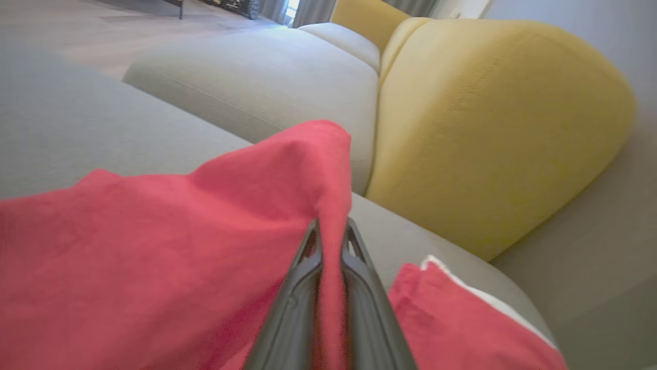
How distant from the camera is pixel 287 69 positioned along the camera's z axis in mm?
689

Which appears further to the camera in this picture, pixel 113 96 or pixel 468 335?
pixel 113 96

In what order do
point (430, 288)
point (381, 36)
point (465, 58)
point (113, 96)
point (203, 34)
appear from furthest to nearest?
point (381, 36)
point (203, 34)
point (465, 58)
point (113, 96)
point (430, 288)

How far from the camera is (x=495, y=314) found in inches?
8.64

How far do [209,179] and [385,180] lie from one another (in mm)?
431

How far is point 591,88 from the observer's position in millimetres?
335

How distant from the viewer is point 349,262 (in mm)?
80

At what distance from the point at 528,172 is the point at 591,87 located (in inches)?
5.49

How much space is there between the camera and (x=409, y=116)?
0.521 metres

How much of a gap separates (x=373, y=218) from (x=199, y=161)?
227mm

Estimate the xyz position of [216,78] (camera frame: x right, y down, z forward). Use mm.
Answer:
(-232, -261, 514)

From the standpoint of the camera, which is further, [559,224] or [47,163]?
[559,224]

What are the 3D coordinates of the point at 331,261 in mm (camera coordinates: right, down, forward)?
(1, 19, 83)

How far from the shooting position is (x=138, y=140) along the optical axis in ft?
0.866

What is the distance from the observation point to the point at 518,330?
0.700 feet

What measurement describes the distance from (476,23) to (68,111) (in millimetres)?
669

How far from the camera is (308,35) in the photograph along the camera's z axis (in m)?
1.193

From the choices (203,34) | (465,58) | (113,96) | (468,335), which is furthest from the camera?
(203,34)

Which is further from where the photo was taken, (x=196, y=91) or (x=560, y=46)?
(x=196, y=91)

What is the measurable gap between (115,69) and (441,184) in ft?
4.455

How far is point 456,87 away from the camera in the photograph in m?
0.396

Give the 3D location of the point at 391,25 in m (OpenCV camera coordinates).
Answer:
(0.546, -1.585, 2.194)

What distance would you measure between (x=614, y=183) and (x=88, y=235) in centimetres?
64.1
